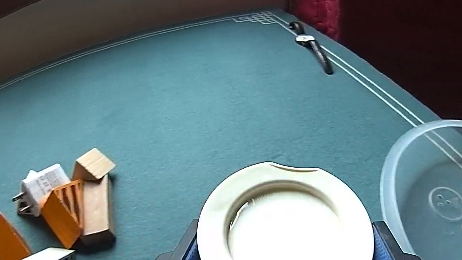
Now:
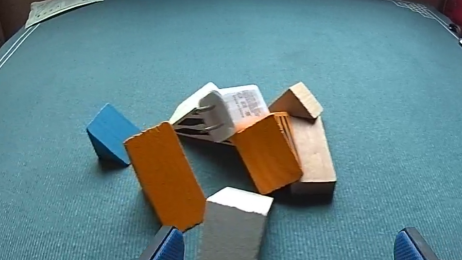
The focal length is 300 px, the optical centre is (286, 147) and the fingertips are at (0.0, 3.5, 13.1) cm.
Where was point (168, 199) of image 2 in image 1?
out of view
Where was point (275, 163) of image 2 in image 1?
[64, 225]
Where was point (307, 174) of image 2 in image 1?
[88, 228]
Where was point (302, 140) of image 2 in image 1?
[89, 200]
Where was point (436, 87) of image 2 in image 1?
[244, 102]
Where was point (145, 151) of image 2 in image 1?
out of view
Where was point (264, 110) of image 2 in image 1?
[65, 182]
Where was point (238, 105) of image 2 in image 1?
[40, 186]
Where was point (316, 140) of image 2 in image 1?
[99, 197]
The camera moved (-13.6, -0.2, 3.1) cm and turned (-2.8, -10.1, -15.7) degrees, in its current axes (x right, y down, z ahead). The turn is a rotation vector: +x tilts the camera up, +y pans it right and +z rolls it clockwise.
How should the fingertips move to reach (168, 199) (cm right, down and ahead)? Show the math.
Same point in image 1: out of view, so can't triangulate
Depth by eye: about 15.2 cm
Right of the camera: about -6.4 cm
Down from the camera: about 2.8 cm
Offset = (right, down, depth) - fingertips = (-6.4, 2.8, 15.2) - (0.0, 3.5, 13.1) = (-6.4, -0.7, 2.1) cm
Would closing now pinch that exact spot? no
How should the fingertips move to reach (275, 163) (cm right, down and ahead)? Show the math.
Same point in image 1: (64, 225)
Lens distortion: too large to triangulate
Depth by eye: about 17.3 cm
Right of the camera = (x - centre x) * depth / focal length = (275 - 286) * 17.3 / 300 = -0.6 cm
Down from the camera = (y - centre y) * depth / focal length = (163 - 147) * 17.3 / 300 = 0.9 cm
Offset = (right, down, depth) - fingertips = (-0.6, 0.9, 17.3) - (0.0, 3.5, 13.1) = (-0.6, -2.6, 4.2) cm
Would closing now pinch that exact spot? no
